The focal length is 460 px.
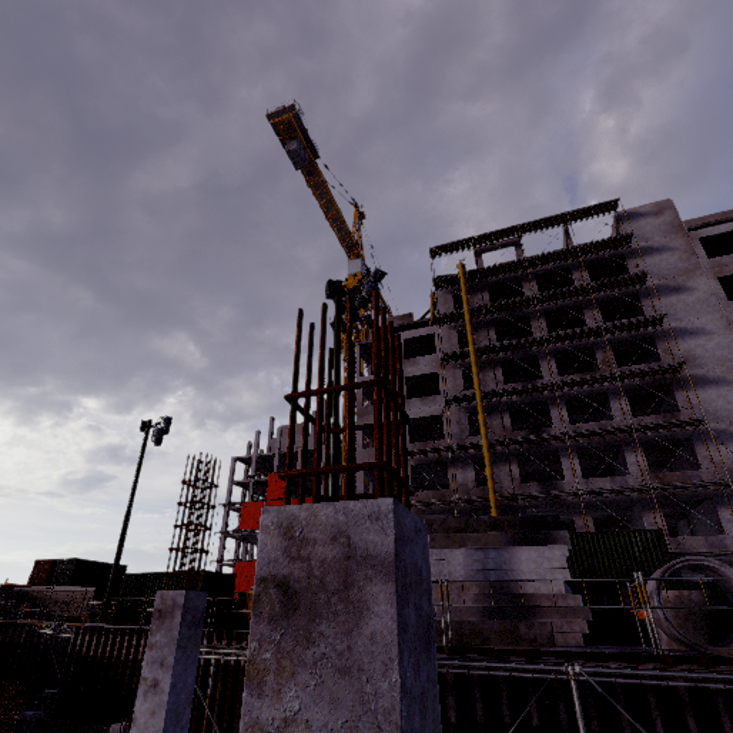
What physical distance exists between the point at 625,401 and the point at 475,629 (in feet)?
86.6

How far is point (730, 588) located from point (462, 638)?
5.59 meters

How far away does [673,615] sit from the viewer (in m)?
11.4

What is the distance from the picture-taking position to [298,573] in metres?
1.78

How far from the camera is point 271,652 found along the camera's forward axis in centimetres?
167

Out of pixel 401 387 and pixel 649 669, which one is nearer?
pixel 401 387

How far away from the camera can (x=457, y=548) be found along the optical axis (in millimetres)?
14004

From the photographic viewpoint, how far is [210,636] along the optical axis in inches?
763

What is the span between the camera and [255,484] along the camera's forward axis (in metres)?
70.5

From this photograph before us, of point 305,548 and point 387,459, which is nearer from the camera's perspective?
point 305,548

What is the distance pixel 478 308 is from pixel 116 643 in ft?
112

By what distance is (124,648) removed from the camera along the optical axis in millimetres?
20301

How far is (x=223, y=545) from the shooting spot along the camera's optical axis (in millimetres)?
65173

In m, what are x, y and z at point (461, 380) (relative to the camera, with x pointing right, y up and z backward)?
(7.85, -1.19, -38.82)

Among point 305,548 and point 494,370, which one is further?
point 494,370

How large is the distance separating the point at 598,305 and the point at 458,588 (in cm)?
3154

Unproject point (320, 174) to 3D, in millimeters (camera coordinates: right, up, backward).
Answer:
(-5578, 22513, -54109)

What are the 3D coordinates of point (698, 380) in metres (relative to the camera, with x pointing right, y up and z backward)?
(22.76, -1.00, -33.08)

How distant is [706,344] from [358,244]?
44491 millimetres

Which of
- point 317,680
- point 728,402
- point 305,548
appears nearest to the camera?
point 317,680

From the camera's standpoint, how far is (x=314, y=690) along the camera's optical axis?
157cm

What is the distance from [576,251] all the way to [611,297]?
487 cm

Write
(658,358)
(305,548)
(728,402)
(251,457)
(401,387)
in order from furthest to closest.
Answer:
1. (251,457)
2. (658,358)
3. (728,402)
4. (401,387)
5. (305,548)
